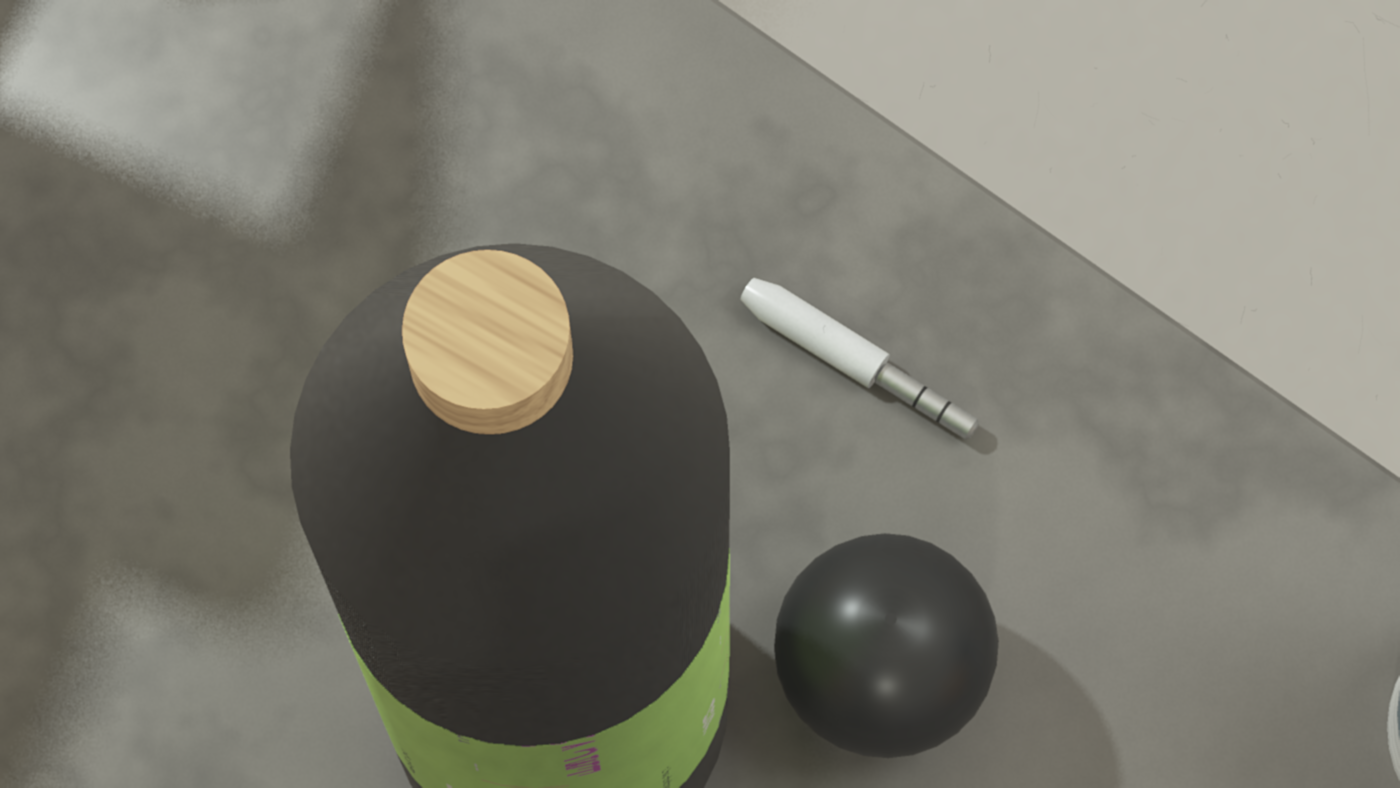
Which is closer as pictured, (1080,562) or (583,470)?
(583,470)

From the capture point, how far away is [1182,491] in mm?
977

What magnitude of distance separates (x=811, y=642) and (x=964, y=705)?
0.04 metres

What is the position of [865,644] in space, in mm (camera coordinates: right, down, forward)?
(41, 61, 909)

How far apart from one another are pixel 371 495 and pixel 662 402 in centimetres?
5.9

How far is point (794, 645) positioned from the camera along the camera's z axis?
0.92 m

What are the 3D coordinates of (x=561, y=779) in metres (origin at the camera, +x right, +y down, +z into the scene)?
(-0.031, 0.087, 0.837)

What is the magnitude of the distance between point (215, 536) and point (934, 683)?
0.653 ft

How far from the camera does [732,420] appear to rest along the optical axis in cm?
98.4

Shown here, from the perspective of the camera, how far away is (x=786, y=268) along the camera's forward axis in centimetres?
99.6

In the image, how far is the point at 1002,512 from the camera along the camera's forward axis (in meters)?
0.98

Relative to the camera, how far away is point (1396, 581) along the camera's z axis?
0.97 m

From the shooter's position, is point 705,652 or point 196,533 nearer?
point 705,652

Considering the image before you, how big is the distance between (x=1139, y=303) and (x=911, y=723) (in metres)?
0.15

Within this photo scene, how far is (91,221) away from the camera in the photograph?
100.1cm

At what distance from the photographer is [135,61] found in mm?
1015

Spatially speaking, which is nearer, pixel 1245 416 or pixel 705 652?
pixel 705 652
